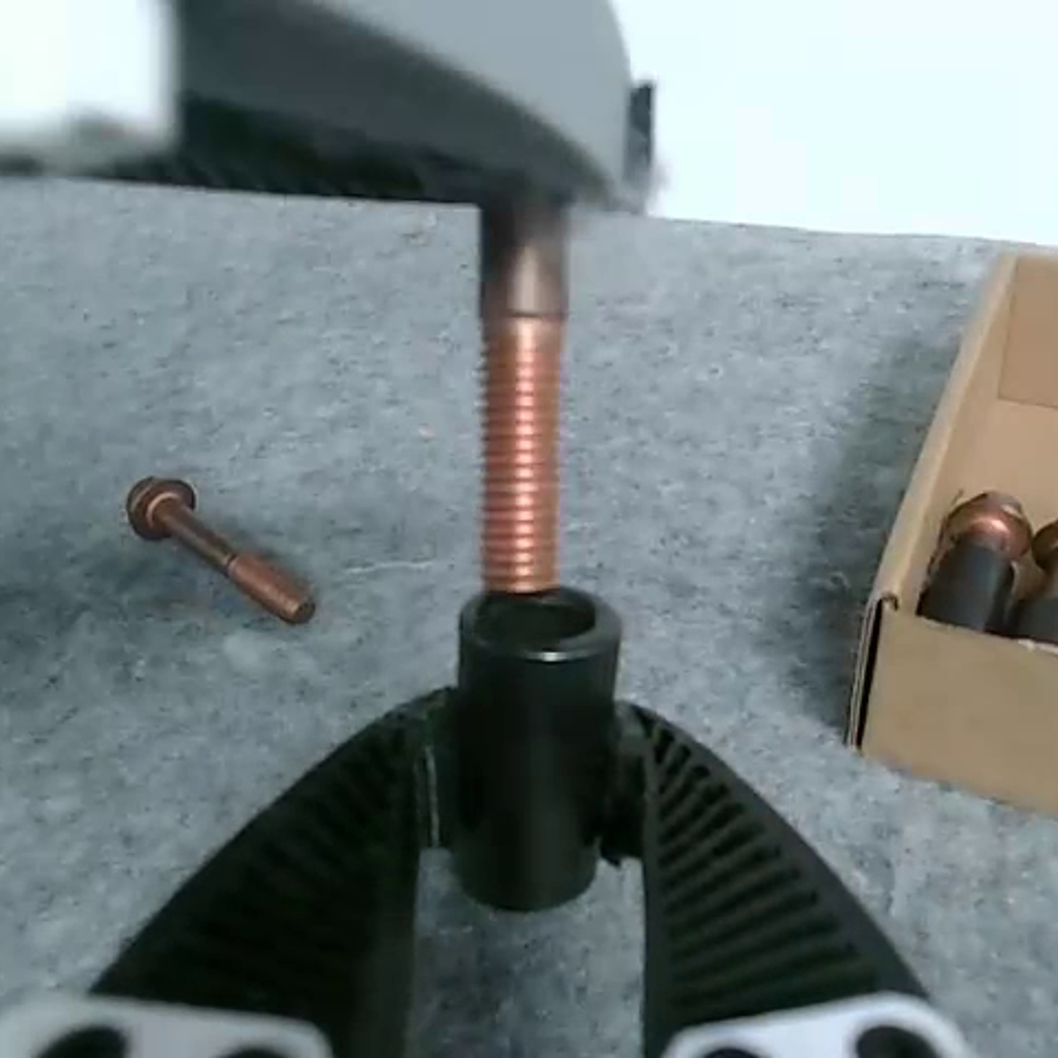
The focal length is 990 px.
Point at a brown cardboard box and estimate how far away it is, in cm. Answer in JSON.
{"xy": [1045, 706], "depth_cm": 18.5}
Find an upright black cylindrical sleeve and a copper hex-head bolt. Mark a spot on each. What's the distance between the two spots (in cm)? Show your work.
Upright black cylindrical sleeve: pixel (541, 662), depth: about 10.7 cm
Copper hex-head bolt: pixel (519, 417), depth: about 11.2 cm
Difference in the image plane: about 2.7 cm
Depth difference = 11.2 - 10.7 = 0.5 cm
Total distance = sqrt(difference in the image plane^2 + depth difference^2) = sqrt(2.7^2 + 0.5^2) = 2.7 cm
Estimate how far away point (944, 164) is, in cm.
39.8
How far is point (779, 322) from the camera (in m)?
0.366
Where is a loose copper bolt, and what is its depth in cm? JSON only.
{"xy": [219, 552], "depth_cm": 26.8}
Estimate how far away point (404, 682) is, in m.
0.241
